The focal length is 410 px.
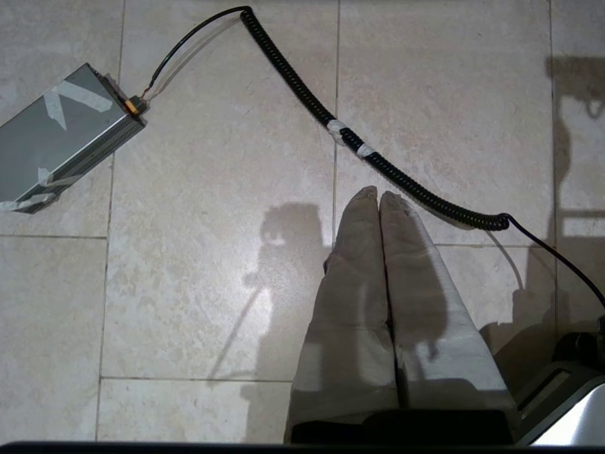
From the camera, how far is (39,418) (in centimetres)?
62.5

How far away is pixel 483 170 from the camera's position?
594 millimetres

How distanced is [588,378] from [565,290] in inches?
10.68

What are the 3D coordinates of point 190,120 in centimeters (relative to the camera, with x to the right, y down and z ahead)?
(-16.6, -16.1, 63.8)

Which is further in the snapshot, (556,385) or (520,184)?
(520,184)

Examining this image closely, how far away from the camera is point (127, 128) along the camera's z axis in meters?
0.61

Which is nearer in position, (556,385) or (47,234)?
(556,385)

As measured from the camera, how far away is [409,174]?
1.979 feet

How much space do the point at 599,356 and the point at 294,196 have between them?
42.2 centimetres

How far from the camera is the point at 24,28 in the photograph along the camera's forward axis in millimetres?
668

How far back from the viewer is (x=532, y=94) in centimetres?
59.7

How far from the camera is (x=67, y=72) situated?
2.155ft

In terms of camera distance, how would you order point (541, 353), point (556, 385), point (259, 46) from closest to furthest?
point (556, 385) < point (541, 353) < point (259, 46)

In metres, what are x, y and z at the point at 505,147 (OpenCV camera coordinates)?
(0.306, -0.121, 0.594)

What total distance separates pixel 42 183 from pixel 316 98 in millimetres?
398

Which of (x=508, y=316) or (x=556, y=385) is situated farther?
(x=508, y=316)

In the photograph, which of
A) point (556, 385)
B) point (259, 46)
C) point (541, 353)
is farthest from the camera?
point (259, 46)

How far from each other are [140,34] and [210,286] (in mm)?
397

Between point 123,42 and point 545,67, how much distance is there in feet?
2.12

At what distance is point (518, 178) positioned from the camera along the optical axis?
1.930 ft

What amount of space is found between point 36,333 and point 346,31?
0.64m

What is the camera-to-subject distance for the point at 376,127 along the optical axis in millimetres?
613

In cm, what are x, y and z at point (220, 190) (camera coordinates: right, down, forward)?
(-12.0, -5.5, 62.6)
